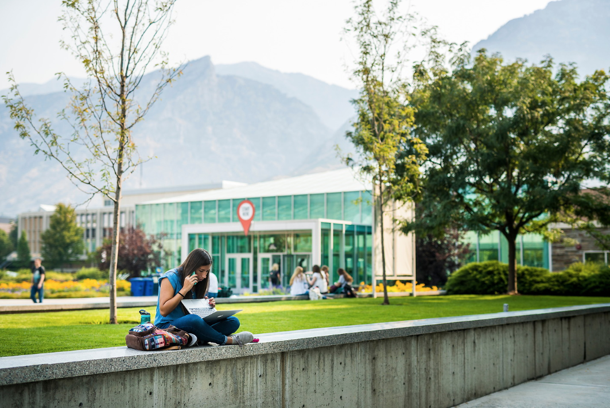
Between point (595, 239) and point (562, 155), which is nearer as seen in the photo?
point (562, 155)

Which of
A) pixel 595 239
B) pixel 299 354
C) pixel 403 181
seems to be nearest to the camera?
pixel 299 354

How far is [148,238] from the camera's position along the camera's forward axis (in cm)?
4169

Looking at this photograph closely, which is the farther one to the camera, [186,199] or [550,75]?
[186,199]

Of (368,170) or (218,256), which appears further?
(218,256)

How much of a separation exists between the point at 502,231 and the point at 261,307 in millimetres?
14124

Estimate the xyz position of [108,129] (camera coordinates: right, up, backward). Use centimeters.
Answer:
(-382, 144, -1166)

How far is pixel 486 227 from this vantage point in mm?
27422

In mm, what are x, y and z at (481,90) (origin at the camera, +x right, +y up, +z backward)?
(7231, 4625, -24516)

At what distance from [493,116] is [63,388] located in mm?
23472

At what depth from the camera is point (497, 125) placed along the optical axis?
23.9 meters

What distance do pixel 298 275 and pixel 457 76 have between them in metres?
11.3

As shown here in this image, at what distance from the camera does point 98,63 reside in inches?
464

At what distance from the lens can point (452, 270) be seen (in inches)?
1389

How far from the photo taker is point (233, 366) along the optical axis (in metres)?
5.50

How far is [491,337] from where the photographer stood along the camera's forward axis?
9.33 m

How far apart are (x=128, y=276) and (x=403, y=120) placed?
85.6 ft

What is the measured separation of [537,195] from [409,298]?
6249 millimetres

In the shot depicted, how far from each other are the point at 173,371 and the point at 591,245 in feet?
110

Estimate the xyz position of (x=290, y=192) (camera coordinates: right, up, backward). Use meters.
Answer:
(-0.84, 0.67, -35.22)

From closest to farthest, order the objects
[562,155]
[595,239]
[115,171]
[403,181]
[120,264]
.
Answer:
[115,171] < [403,181] < [562,155] < [595,239] < [120,264]

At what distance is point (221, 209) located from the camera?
38062 mm

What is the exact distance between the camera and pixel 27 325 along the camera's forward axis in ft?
35.8
